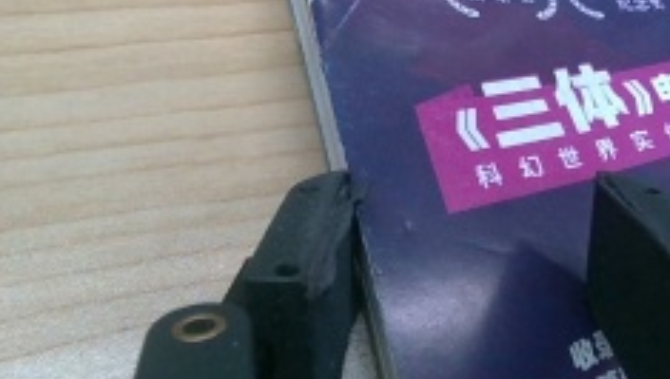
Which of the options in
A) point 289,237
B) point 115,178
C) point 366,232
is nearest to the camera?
point 289,237

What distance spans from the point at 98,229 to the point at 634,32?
12.5cm

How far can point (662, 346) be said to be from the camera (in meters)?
0.07

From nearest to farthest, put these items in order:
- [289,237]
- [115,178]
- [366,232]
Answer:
1. [289,237]
2. [366,232]
3. [115,178]

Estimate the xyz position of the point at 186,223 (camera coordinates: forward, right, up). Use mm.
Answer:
(119, -27, -6)

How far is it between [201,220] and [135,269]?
14mm

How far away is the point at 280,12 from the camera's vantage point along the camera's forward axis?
5.86 inches

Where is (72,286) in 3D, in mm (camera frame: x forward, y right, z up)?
(111, -44, -17)

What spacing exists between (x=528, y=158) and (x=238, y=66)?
6.6cm

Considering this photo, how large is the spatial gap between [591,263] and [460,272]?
2.1 centimetres

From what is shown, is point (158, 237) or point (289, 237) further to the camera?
point (158, 237)

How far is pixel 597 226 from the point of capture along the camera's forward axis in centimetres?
8.7

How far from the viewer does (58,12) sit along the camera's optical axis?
142 mm

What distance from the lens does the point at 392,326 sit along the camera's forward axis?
97 mm

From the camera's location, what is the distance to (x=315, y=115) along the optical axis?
0.440 ft

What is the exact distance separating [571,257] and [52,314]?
8.9 cm

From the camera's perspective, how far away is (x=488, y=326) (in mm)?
99

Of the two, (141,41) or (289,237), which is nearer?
(289,237)

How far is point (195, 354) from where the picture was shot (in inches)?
2.52

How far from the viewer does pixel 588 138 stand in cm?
12.2

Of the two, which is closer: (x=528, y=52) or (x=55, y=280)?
(x=55, y=280)

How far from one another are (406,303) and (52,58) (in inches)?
3.57

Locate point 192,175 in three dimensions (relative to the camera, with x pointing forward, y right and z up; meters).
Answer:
(0.124, -0.027, 0.003)
